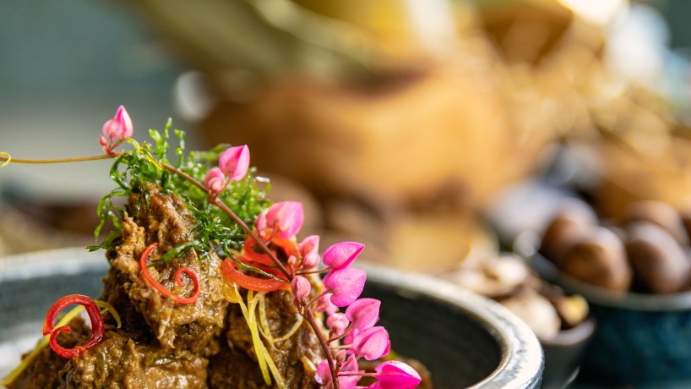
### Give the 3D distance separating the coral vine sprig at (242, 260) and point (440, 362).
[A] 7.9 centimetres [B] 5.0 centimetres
[A]

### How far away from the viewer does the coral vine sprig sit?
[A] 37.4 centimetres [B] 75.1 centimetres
[A]

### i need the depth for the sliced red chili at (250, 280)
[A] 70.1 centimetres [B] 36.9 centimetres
[B]

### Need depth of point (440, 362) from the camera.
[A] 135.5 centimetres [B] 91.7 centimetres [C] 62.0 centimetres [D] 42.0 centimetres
[D]

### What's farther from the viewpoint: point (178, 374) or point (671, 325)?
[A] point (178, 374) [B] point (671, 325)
[B]

